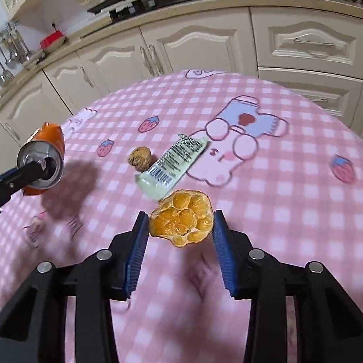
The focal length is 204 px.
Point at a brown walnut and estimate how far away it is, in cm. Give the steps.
Location: (140, 159)
Opposite edges: (134, 167), (149, 148)
Size in pixels = √((149 − 134)² + (167 − 148)²) = 24 px
True size ≈ 2.5 cm
Depth = focal length × true size / size in pixels = 204 × 2.5 / 24 = 21.2 cm
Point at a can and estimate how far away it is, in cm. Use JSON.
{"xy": [42, 160], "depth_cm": 16.7}
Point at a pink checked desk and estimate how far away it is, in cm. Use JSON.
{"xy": [295, 193], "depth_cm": 14.7}
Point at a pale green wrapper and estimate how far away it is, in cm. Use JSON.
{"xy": [173, 166], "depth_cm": 20.1}
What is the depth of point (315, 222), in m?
0.127
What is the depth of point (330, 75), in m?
0.498
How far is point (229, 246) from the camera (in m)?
0.085
